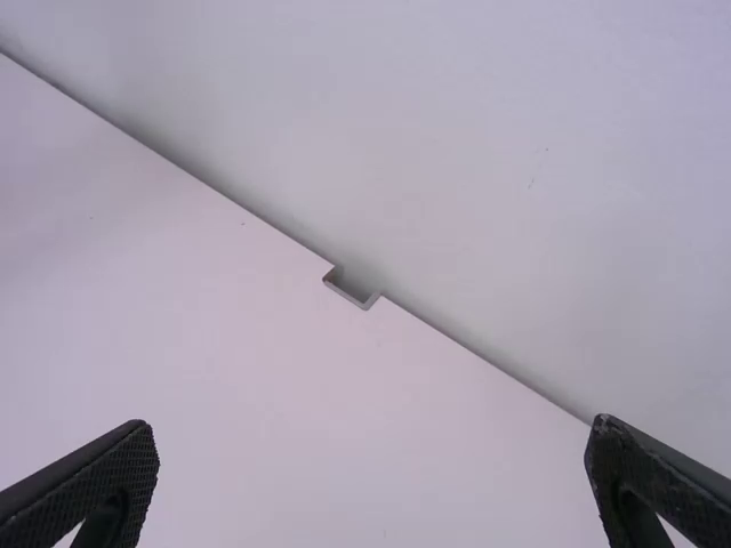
If I'm looking through this camera, how far away is the surface at <321, 502>? -> 0.361 metres
Which of the surface at <567, 214> and the surface at <274, 105> is at the front, depth-wise? -> the surface at <567, 214>
Has the surface at <387, 236> got more than 0.4 metres of space between it and the camera? -> yes
Which has the lower depth value, the surface at <382, 232> or the surface at <592, 255>? -> the surface at <592, 255>
